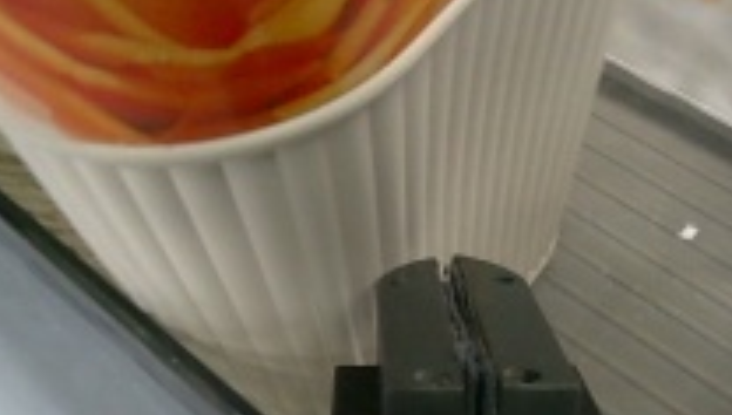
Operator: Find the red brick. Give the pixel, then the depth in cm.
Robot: I don't see the red brick anywhere in the frame.
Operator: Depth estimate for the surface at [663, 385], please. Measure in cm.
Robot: The surface at [663, 385] sits about 17 centimetres away.
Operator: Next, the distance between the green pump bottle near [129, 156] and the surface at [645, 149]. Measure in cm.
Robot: I don't see a green pump bottle.
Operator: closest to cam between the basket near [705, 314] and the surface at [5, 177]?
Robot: The surface at [5, 177], I think.
